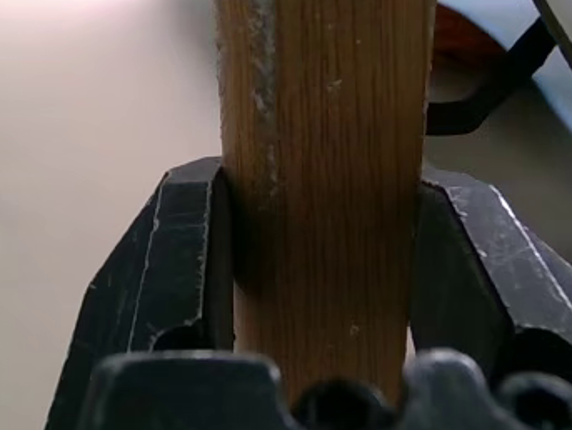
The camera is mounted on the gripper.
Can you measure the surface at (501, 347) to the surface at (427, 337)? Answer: ~27 mm
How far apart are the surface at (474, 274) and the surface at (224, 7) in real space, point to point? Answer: ~45 mm
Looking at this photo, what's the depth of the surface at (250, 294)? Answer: ~101 mm
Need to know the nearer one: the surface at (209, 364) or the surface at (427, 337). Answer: the surface at (209, 364)
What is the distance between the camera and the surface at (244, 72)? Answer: ~84 mm
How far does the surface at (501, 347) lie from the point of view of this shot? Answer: ~66 mm
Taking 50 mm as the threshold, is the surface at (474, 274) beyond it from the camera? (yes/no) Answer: yes
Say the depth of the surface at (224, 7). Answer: ~83 mm
